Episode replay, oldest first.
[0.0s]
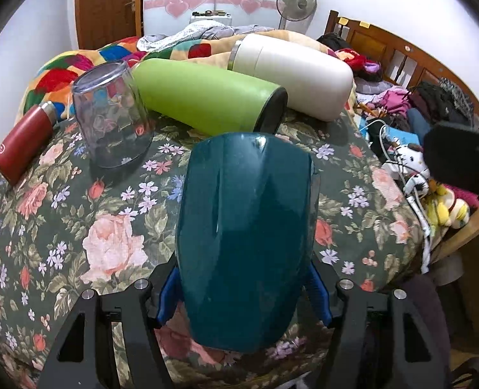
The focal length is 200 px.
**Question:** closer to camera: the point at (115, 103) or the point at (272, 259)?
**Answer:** the point at (272, 259)

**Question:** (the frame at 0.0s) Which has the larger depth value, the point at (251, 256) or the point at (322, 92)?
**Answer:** the point at (322, 92)

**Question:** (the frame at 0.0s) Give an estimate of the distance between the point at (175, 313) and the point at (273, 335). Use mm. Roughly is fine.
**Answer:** approx. 63mm

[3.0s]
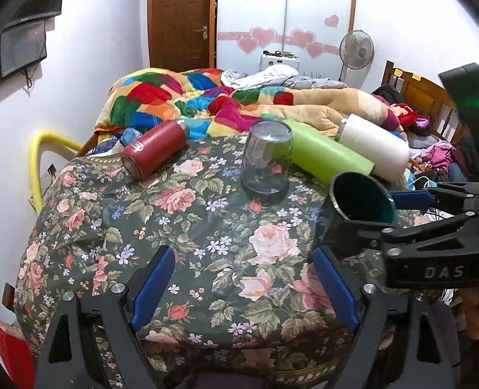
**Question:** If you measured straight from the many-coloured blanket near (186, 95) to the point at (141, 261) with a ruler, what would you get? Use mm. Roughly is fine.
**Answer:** approx. 779mm

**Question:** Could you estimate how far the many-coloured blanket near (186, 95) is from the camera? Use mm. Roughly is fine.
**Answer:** approx. 769mm

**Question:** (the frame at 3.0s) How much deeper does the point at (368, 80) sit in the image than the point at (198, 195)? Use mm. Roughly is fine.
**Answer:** approx. 1135mm

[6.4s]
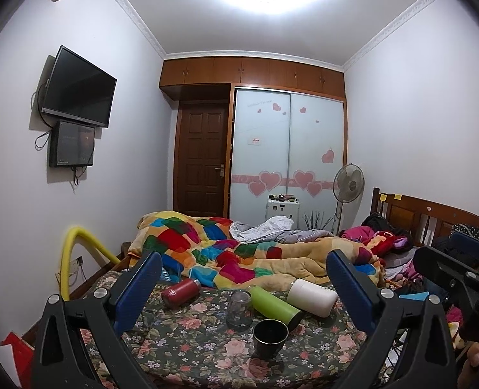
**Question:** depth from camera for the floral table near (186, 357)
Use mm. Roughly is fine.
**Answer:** approx. 308mm

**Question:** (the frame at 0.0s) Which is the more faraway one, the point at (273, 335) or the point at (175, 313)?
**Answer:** the point at (175, 313)

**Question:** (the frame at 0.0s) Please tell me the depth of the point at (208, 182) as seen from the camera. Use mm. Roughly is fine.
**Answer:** approx. 77mm

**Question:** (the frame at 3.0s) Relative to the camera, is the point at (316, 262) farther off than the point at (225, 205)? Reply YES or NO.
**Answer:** NO

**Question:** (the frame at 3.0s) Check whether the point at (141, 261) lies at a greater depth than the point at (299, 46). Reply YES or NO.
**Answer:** NO

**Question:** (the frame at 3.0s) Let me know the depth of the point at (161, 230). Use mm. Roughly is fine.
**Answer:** approx. 227mm

